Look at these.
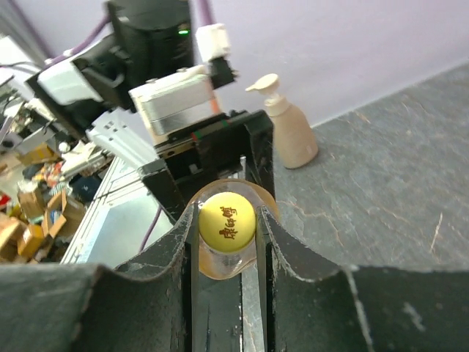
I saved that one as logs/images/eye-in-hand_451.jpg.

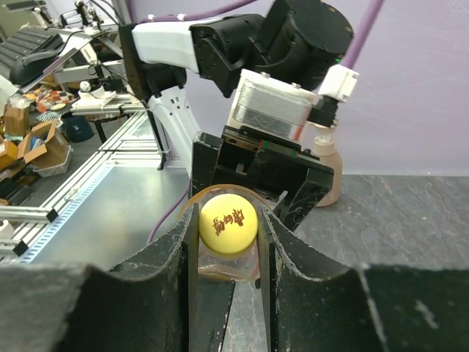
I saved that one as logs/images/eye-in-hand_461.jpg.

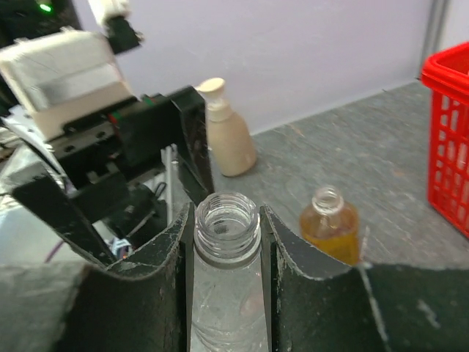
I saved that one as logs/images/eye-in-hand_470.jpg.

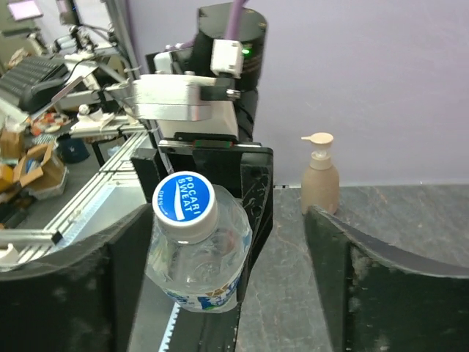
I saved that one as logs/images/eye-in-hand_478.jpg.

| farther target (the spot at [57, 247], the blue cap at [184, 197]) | spot at [57, 247] |
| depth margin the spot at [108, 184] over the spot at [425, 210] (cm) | 29.4 |
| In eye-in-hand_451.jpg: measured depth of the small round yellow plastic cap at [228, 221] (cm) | 13.9 |
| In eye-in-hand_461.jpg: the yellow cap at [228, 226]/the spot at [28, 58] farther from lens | spot at [28, 58] |
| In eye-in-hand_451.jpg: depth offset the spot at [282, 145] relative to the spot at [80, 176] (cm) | -235.3 |
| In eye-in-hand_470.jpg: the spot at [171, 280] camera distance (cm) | 7.8 |
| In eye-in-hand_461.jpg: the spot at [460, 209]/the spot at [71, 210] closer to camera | spot at [460, 209] |
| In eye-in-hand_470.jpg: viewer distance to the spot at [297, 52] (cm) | 68.5 |
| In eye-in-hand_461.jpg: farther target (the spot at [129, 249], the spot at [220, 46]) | spot at [129, 249] |
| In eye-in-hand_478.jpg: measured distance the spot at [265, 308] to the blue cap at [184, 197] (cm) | 45.7 |
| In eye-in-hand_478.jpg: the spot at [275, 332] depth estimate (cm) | 48.5 |
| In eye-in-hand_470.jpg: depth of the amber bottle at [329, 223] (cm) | 30.8 |
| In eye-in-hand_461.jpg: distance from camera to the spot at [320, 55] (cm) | 21.3 |
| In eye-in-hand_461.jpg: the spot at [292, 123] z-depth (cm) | 16.6 |
